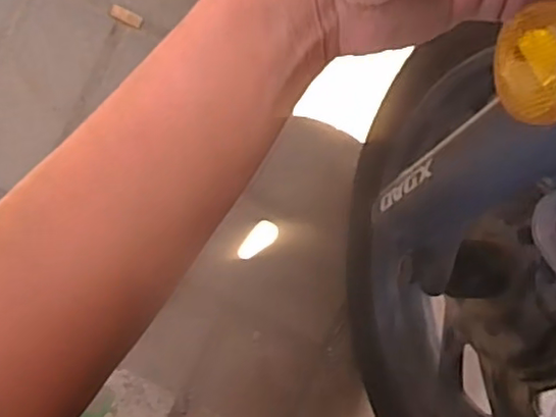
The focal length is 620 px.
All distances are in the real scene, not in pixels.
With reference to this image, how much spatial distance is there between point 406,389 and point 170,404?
0.21 m

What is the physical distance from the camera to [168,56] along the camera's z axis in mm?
224

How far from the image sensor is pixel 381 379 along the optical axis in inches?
20.18

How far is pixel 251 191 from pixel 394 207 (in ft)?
0.69

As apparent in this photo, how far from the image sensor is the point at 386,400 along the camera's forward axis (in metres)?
0.50

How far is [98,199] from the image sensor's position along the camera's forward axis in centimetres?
21.3

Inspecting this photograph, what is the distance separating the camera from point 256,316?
566 mm

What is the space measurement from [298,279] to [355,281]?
5.4 cm

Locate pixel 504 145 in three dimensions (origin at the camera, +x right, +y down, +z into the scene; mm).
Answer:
(103, -30, 314)

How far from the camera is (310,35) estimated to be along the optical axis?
9.33 inches

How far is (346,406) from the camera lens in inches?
22.93

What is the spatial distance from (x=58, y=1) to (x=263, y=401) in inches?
16.32

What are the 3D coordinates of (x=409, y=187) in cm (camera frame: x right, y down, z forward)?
(7.1, -1.2, 36.1)

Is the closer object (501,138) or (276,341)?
(501,138)

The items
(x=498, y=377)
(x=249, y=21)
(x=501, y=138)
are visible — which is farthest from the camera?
(x=498, y=377)

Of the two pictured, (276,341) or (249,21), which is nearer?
(249,21)

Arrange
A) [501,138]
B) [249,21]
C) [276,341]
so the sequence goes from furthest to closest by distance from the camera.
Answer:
[276,341]
[501,138]
[249,21]

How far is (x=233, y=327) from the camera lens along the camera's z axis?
562mm

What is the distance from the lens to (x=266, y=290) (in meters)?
0.57

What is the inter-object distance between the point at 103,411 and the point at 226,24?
0.43 metres

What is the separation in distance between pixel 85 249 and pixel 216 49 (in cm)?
8.7

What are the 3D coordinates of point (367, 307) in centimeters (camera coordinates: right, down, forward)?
(7.2, 8.3, 53.8)
